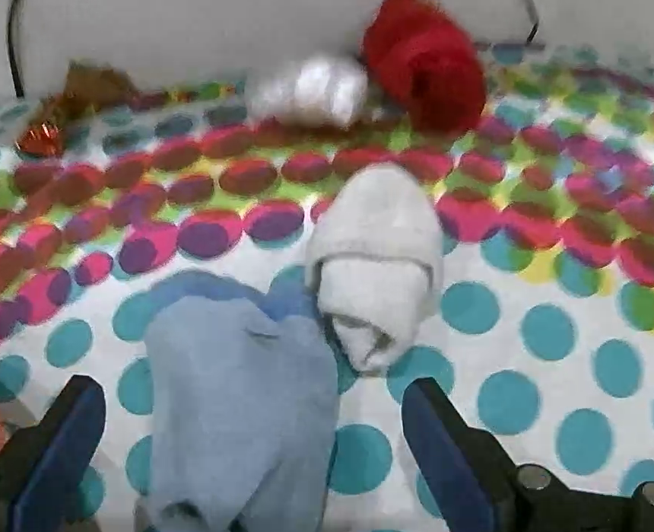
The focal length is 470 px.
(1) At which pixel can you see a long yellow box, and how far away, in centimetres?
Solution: I don't see the long yellow box anywhere in the frame.
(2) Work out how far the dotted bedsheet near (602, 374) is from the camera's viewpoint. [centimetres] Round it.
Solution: 15 cm.
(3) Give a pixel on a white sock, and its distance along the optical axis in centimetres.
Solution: (378, 269), 16 cm
